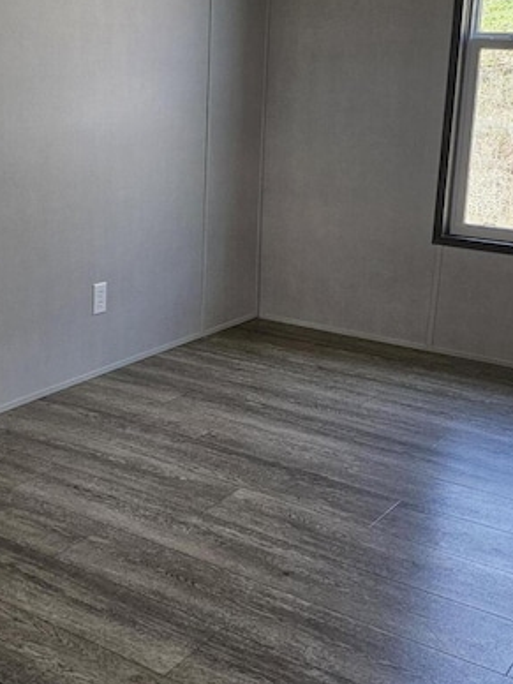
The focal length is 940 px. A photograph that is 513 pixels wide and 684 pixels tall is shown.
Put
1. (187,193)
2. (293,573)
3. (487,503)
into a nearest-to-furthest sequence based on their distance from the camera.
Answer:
(293,573) → (487,503) → (187,193)

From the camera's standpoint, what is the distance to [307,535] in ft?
8.83

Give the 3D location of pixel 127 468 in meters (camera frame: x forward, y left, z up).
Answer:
(3.05, 0.41, -0.40)

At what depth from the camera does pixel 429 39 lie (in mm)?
4078

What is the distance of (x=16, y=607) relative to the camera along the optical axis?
228 centimetres

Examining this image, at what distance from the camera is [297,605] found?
2.35 m

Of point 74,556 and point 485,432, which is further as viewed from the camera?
point 485,432

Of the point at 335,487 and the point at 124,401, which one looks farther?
the point at 124,401

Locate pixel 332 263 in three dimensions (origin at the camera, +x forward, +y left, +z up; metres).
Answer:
(4.59, -0.37, 0.39)

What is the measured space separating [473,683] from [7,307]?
206 cm

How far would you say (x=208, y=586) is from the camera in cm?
241

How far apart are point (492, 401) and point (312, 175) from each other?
1.44m

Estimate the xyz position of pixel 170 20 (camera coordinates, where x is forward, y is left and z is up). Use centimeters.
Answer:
(385, 36, 135)

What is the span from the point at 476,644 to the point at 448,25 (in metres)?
2.75

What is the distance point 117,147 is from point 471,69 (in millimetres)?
1580

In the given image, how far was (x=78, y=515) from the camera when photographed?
2.73 m

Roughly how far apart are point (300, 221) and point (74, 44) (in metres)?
1.60

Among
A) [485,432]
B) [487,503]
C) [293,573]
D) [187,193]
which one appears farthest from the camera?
[187,193]

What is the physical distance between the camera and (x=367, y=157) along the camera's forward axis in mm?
4362

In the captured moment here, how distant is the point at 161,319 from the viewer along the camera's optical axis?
4.21 meters

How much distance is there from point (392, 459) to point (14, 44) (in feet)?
6.27

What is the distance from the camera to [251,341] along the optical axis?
14.7 ft

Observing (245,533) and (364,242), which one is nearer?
(245,533)
